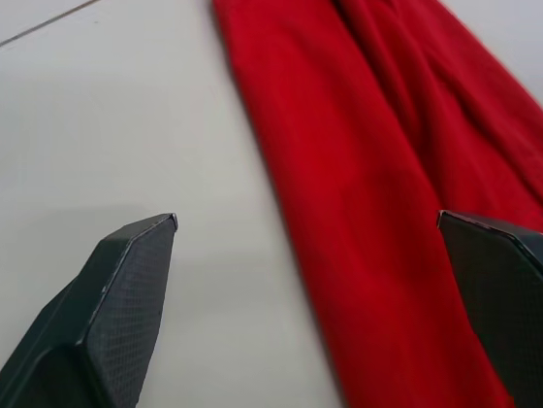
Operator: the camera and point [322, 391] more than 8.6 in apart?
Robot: nope
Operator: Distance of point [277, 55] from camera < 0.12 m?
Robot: nope
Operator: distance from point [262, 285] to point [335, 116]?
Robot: 75 mm
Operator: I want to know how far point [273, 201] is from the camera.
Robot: 139 mm
